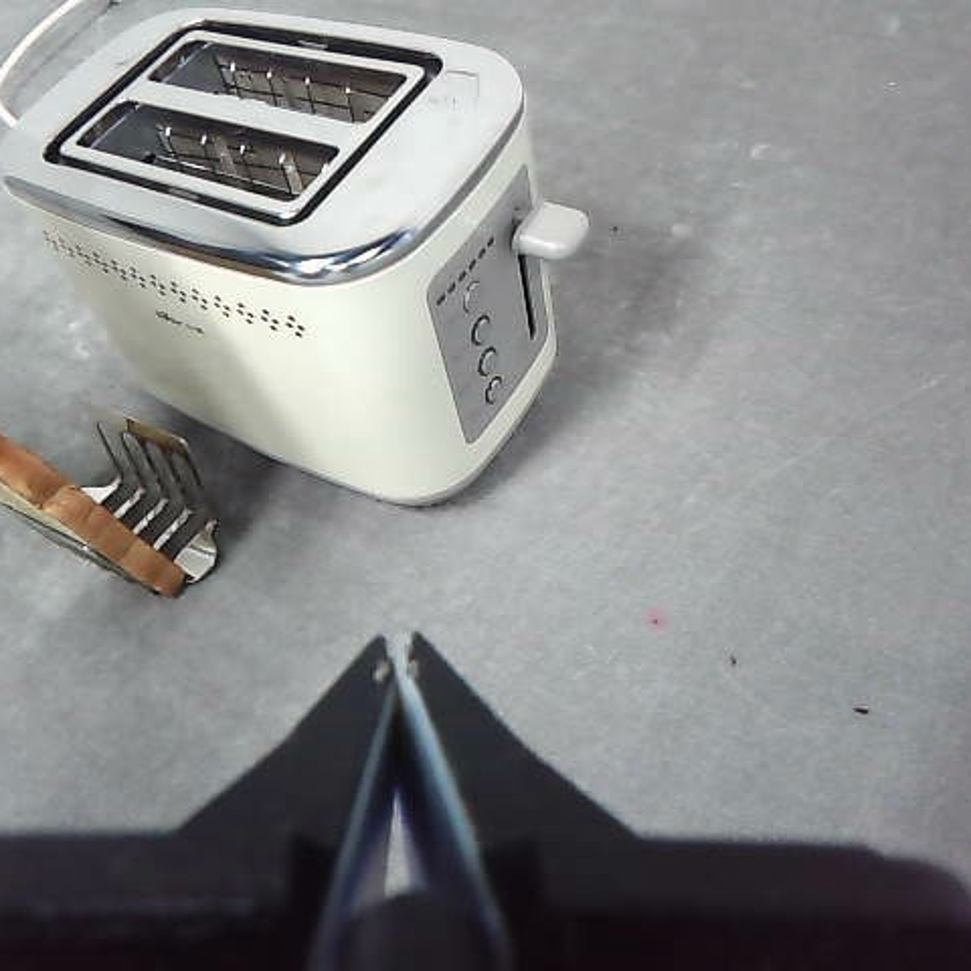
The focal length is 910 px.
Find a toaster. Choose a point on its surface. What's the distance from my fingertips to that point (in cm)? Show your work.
Where the fingertips would meet: at (405, 701), depth ≈ 12.3 cm
Toaster: at (304, 227), depth ≈ 35.5 cm
Ahead = object depth - fingertip depth = 35.5 - 12.3 = 23.2 cm
Right of the fingertips ≈ -3.8 cm
Down from the fingertips ≈ -12.9 cm
Distance = √(ahead² + right² + down²) = √(23.2² + (-3.8)² + (-12.9)²) = 26.8 cm
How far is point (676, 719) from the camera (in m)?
0.397
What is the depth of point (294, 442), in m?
0.473
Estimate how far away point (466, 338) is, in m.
0.405
